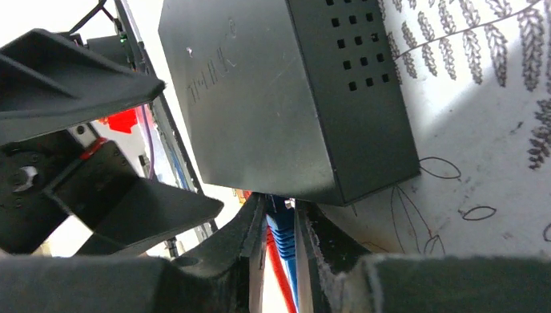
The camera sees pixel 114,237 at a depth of 8.7 inches.
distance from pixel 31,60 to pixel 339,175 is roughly 6.8 inches
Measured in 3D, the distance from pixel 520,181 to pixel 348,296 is 1.8 inches.
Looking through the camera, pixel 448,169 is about 3.1 inches away.
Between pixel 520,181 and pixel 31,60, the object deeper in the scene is pixel 31,60.
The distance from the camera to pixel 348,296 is 1.7 inches.
